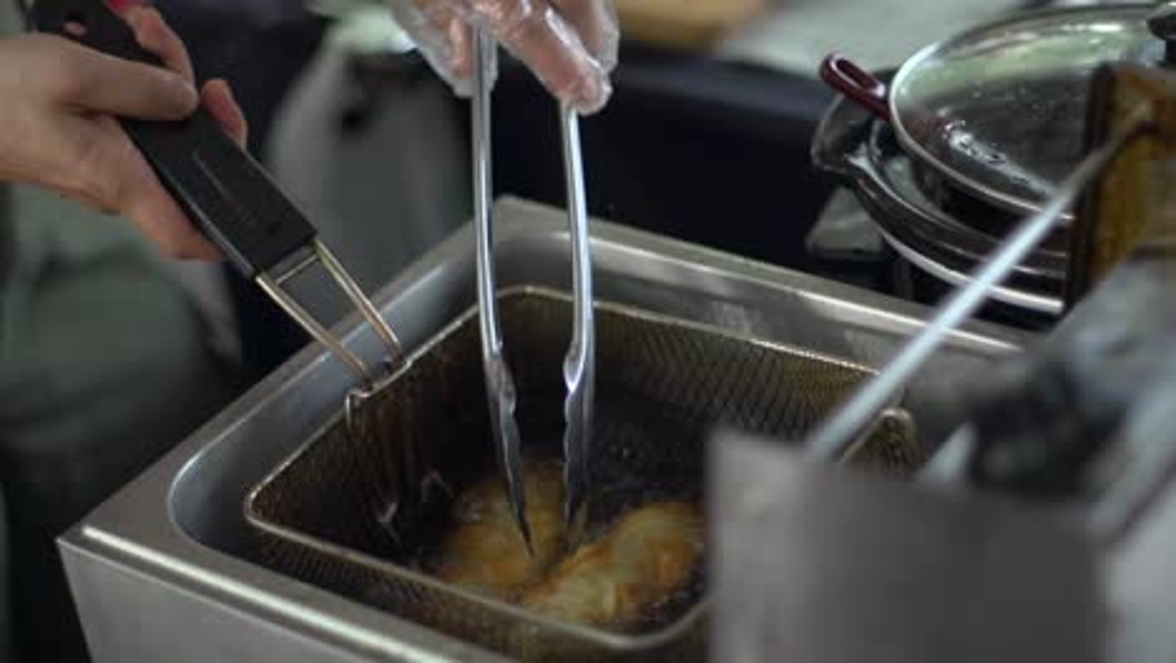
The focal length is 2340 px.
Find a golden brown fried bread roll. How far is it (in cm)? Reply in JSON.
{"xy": [624, 568], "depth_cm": 99.3}
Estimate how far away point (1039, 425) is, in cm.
67.6
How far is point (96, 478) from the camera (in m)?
1.221
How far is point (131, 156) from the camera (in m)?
0.999
